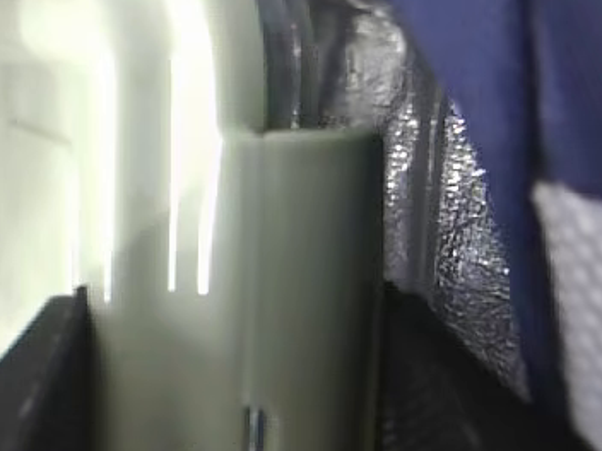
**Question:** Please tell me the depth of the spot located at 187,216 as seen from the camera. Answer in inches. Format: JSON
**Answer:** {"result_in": 4}

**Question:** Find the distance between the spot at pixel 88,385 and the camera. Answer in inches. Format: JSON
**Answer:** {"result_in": 4}

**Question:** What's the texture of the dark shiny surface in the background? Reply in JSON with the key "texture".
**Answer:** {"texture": "crinkled"}

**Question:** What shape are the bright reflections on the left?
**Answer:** Long, narrow vertical streaks

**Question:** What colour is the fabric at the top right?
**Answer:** The fabric at the top right is dark blue.

